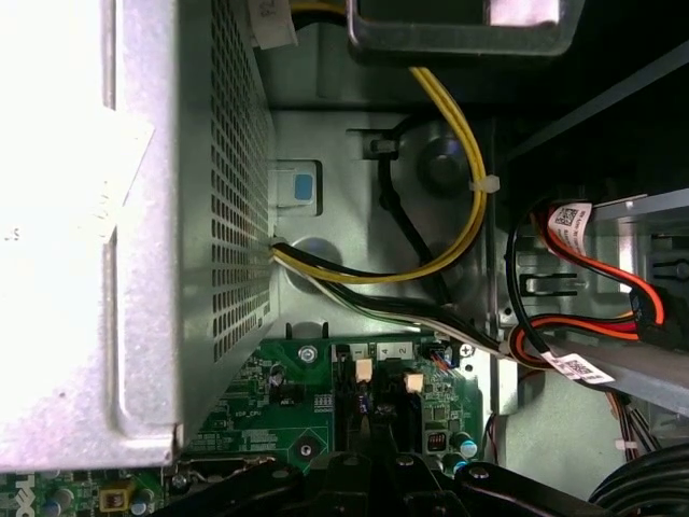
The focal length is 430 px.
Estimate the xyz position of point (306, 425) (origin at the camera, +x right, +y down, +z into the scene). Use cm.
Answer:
(-1.7, 7.3, 19.1)

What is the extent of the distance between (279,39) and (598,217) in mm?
114

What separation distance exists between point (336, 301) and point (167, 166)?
0.155 metres

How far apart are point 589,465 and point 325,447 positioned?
140 mm

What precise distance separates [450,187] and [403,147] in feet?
0.100

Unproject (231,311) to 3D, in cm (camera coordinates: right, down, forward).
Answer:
(-2.3, 1.0, 8.8)

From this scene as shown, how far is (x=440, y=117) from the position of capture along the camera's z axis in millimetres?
208

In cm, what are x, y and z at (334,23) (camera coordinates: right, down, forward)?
(-0.3, -6.8, 12.0)

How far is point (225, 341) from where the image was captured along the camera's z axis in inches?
3.13

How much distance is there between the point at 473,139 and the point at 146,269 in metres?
0.106

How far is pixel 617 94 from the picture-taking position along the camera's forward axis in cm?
13.0

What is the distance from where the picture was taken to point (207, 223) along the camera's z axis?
2.62 inches

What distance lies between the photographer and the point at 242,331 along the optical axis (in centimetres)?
10.0

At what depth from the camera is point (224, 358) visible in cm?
7.8

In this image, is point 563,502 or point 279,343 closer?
point 563,502

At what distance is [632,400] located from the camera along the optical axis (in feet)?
0.555

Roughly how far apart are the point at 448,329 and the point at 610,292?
8.8 centimetres

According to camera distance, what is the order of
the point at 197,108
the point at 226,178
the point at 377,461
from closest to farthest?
the point at 197,108 → the point at 226,178 → the point at 377,461

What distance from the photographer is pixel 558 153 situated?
0.162 metres

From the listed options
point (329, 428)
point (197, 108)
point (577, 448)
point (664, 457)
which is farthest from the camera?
point (577, 448)

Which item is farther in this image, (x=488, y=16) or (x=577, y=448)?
(x=577, y=448)

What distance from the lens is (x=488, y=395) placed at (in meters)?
0.208

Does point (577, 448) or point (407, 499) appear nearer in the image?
point (407, 499)
